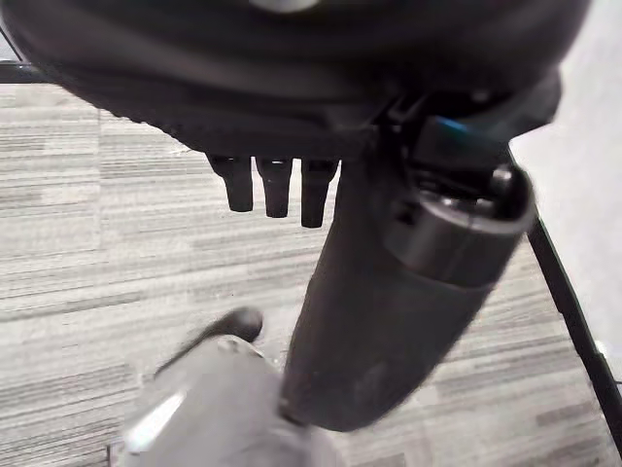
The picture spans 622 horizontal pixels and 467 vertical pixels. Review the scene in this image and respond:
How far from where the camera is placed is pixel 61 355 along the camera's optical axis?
0.501 metres

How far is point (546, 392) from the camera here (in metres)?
0.688

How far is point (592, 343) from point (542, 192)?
39.5 centimetres

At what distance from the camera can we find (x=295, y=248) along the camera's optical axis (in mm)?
675

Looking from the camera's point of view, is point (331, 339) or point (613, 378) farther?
point (613, 378)

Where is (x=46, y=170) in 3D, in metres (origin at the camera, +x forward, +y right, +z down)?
(0.608, -0.556, -0.151)

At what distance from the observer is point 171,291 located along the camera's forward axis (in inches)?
22.82

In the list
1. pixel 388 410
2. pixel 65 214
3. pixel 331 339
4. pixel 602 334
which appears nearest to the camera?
pixel 331 339

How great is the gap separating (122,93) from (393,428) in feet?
2.265

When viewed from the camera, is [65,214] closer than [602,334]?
Yes

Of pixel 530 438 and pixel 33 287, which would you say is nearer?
pixel 33 287

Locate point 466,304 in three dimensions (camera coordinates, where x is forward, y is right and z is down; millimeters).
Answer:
(60, 32, 12)

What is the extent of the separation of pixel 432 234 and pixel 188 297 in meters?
0.605

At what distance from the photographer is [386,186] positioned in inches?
2.16

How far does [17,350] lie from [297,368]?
645 millimetres

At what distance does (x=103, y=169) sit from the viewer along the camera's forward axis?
25.18 inches

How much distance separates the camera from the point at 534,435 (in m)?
0.644

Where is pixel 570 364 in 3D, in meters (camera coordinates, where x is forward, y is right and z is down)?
(0.733, 0.648, 0.305)

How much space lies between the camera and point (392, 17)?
0.120ft

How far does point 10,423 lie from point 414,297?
0.689m

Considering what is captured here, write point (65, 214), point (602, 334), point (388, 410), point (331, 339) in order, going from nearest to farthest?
point (331, 339)
point (388, 410)
point (65, 214)
point (602, 334)

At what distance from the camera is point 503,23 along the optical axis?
35 mm

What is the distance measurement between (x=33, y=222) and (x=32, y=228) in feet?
0.041
